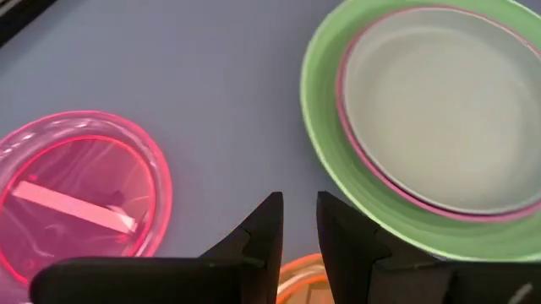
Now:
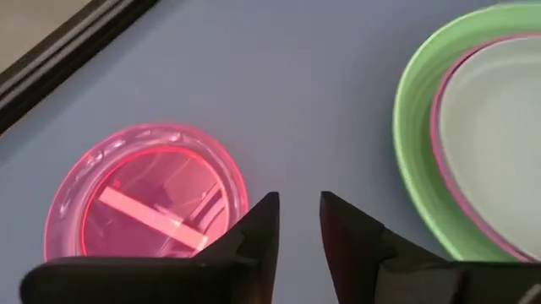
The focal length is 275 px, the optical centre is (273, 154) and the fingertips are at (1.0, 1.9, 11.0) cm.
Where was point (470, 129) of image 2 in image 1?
[373, 99]
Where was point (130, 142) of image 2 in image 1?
[44, 132]
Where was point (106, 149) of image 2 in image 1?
[15, 142]
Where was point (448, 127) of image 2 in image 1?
[353, 99]
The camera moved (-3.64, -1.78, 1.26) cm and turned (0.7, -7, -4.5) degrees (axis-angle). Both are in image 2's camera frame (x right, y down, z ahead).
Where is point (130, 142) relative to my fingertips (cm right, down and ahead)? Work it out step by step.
In image 1: (44, 132)
Lens distortion: small
Without the rotation = (44, 132) rotated by (-0.7, 7, 4.5) degrees = (98, 122)
Disparity in x = 98 - 130 = -32 px
Pixels from centre = 98 - 273 = -175 px
Depth = (focal length * move right - pixels from centre * move ahead) / disparity = (275 * (-3.64) - (-175) * 1.26) / (-32) = (-1001 - (-220.5)) / (-32) = -780.5 / (-32) = 24.4 cm
Right of the camera = (x - centre x) * depth / focal length = (130 - 273) * 24.4 / 275 = -12.7 cm
Down from the camera = (y - centre y) * depth / focal length = (142 - 154) * 24.4 / 275 = -1.1 cm
Offset = (right, down, depth) - fingertips = (-12.7, -1.1, 24.4) - (1.0, 1.9, 11.0) = (-13.7, -3.0, 13.4) cm
Would the fingertips close on that exact spot? no
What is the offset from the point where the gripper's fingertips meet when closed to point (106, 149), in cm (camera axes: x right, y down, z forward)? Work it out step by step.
In image 1: (15, 142)
Lens distortion: small
Without the rotation = (15, 142) rotated by (-0.7, 7, 4.5) degrees = (73, 129)
Disparity in x = 73 - 106 = -33 px
Pixels from centre = 73 - 273 = -200 px
Depth = (focal length * move right - pixels from centre * move ahead) / disparity = (275 * (-3.64) - (-200) * 1.26) / (-33) = (-1001 - (-252)) / (-33) = -749 / (-33) = 22.7 cm
Right of the camera = (x - centre x) * depth / focal length = (106 - 273) * 22.7 / 275 = -13.8 cm
Down from the camera = (y - centre y) * depth / focal length = (149 - 154) * 22.7 / 275 = -0.4 cm
Offset = (right, down, depth) - fingertips = (-13.8, -0.4, 22.7) - (1.0, 1.9, 11.0) = (-14.8, -2.3, 11.7) cm
Would the fingertips close on that exact spot? no
